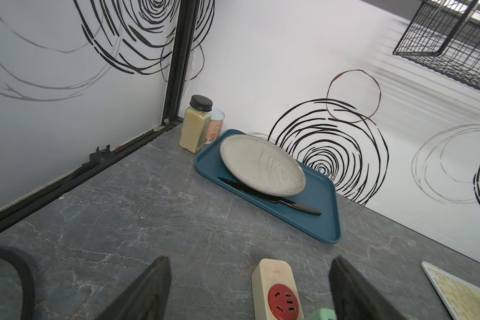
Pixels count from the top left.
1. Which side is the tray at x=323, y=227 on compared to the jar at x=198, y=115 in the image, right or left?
right
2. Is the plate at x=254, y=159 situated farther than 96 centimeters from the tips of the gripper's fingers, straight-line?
nope
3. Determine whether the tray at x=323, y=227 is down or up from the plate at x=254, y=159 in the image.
down
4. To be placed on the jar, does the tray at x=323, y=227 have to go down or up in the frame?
up
